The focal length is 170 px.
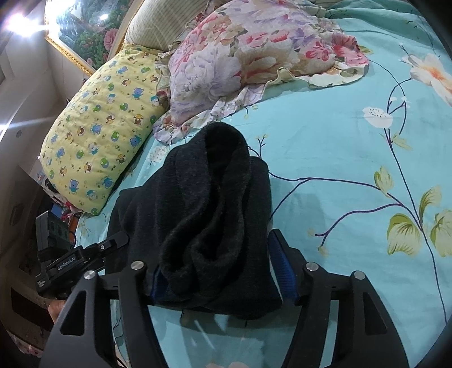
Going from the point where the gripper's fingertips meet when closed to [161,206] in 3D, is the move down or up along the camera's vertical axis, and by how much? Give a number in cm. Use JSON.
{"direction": "up", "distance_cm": 2.4}

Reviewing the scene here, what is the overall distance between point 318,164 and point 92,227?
51.9cm

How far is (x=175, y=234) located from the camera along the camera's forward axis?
82mm

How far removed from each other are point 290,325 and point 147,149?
0.47 metres

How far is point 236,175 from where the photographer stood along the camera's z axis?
11.0 cm

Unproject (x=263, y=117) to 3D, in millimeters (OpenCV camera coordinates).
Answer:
(52, -93, 215)

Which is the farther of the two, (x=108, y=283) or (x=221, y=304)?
(x=221, y=304)

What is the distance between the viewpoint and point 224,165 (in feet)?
0.37

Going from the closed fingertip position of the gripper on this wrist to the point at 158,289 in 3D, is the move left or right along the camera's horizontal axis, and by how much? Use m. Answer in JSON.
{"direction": "left", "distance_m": 0.033}

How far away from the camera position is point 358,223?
0.309 feet

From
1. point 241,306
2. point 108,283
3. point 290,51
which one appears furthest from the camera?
point 290,51

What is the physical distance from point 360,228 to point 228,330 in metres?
0.13

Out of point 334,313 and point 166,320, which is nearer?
point 334,313

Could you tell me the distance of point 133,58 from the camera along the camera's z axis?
383 millimetres

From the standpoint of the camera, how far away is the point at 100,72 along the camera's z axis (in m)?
0.37

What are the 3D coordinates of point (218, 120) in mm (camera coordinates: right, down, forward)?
(-9, -115, 288)

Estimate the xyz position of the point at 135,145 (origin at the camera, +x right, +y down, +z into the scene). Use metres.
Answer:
(-0.241, -0.113, 0.422)

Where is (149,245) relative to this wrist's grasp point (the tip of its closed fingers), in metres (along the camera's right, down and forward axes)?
(-0.069, 0.016, 0.011)

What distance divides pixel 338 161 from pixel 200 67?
29.0 centimetres

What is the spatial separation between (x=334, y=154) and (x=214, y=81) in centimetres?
24.1

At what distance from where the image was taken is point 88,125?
0.35m

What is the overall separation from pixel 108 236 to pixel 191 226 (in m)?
0.20

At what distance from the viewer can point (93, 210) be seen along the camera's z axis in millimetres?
382

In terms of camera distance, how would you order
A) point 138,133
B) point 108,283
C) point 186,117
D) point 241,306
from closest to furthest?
1. point 108,283
2. point 241,306
3. point 186,117
4. point 138,133

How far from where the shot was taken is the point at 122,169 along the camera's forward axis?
422 millimetres

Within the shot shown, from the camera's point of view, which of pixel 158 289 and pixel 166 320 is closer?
pixel 158 289

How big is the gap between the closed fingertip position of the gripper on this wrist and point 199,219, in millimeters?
50
